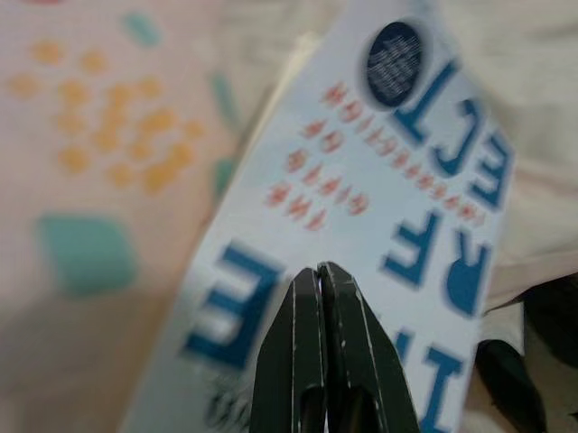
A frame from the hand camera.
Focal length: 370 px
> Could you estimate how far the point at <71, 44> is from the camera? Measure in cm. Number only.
14.3
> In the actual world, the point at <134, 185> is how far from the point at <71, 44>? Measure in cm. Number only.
6.4
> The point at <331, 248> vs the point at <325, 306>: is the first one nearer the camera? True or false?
false
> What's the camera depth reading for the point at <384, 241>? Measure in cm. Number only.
15.5
